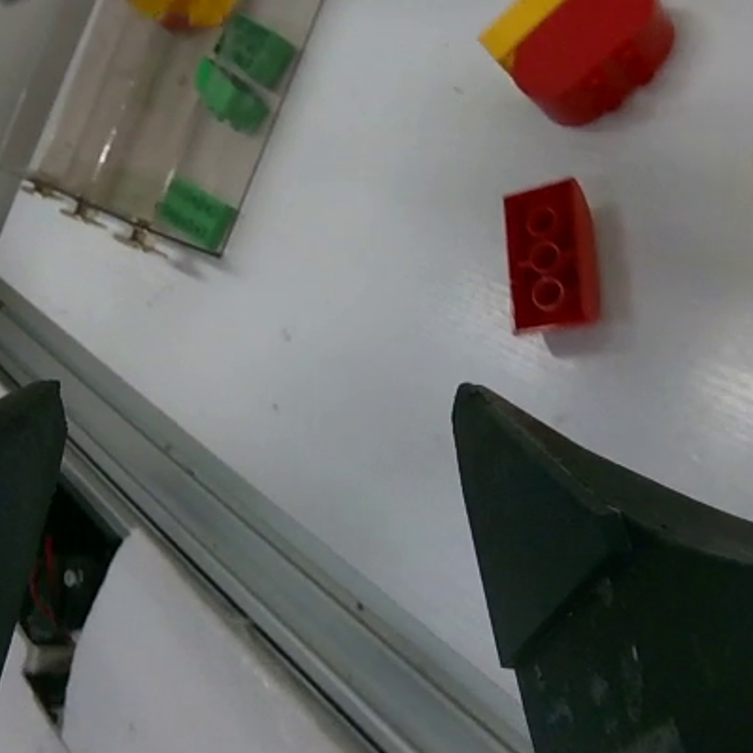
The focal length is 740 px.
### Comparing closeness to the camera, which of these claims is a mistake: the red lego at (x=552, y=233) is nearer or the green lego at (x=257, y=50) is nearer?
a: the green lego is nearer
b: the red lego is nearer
a: the green lego is nearer

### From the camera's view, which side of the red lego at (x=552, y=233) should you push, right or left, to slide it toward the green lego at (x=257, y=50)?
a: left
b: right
b: right

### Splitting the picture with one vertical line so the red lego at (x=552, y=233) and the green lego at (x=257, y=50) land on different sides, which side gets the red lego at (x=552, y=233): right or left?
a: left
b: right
b: right

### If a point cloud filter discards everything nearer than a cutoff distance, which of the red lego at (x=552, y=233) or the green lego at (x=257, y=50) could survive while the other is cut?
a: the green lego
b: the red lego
a: the green lego

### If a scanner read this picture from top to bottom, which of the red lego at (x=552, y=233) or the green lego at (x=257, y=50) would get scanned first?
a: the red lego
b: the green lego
b: the green lego

